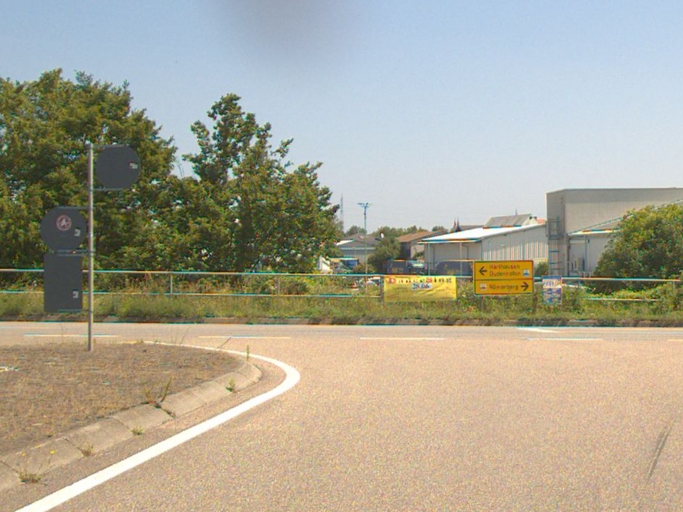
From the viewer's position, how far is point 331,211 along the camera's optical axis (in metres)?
41.1

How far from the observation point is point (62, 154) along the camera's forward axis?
38.7 meters

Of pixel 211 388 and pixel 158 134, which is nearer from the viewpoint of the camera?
pixel 211 388

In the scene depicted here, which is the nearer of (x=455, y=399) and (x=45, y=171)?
(x=455, y=399)

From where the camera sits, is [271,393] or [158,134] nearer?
[271,393]

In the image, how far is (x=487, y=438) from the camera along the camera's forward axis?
31.8ft

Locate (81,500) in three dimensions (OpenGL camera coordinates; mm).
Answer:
(-1531, -1381, -7697)

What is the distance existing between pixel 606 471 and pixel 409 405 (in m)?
4.01

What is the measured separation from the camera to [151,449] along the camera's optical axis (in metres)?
9.49

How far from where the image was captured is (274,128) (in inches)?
1638

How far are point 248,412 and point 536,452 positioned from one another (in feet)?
11.3

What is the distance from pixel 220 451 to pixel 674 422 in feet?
12.5

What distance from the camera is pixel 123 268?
128 ft

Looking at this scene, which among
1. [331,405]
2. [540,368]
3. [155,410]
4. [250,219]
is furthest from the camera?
[250,219]

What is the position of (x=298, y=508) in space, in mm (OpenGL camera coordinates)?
(-244, -1398, -7356)

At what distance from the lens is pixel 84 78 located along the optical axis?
40575 mm

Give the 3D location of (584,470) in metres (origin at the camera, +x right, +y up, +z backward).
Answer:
(1.63, -1.38, -8.23)

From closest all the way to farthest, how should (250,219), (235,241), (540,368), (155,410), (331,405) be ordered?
(155,410) → (331,405) → (540,368) → (250,219) → (235,241)

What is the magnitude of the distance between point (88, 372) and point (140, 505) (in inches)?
253

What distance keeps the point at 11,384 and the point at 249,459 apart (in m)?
4.34

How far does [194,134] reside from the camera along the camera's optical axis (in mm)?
40450

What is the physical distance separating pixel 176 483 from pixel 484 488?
1.97 metres

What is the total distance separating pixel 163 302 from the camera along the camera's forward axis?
110 ft
